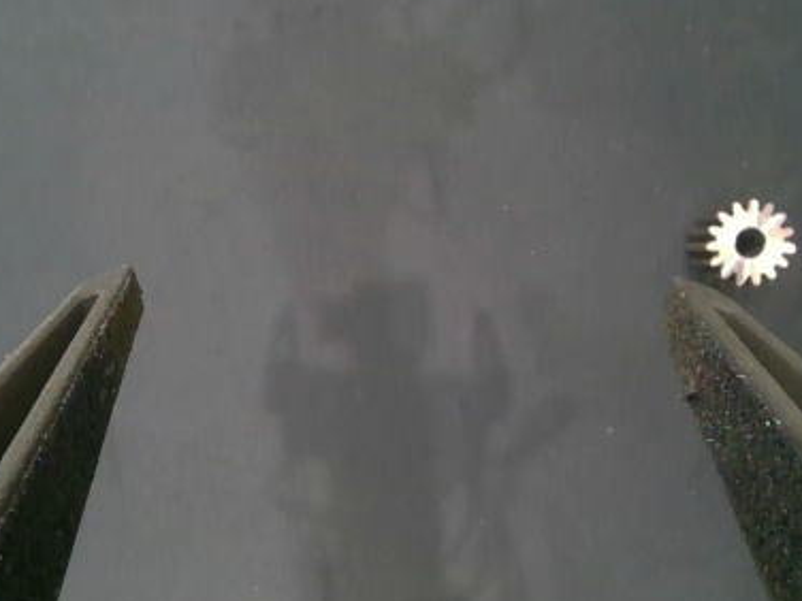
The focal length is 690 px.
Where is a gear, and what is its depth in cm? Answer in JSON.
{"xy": [749, 248], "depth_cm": 35.0}
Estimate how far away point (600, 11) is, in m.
0.358
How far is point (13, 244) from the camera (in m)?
0.387
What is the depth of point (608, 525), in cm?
38.2
